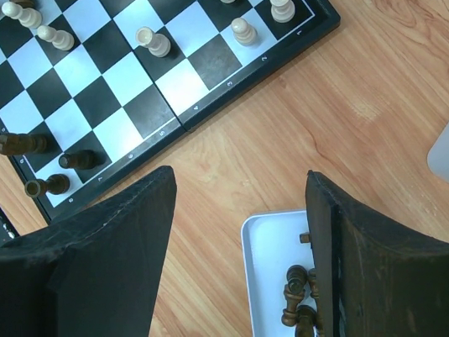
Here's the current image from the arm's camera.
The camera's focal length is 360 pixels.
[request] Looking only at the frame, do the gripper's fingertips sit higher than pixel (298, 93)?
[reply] No.
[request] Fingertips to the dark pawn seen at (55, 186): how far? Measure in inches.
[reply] roughly 7.8 in
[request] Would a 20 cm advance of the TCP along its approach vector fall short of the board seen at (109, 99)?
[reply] no
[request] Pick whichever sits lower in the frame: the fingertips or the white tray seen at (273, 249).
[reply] In the frame, the white tray seen at (273, 249) appears lower than the fingertips.
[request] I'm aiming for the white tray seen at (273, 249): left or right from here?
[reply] Confirmed: right.
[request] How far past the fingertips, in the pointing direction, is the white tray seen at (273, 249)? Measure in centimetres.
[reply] Still 2.9 cm.
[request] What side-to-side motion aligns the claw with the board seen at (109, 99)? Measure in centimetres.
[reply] Should be 10.9 cm left.
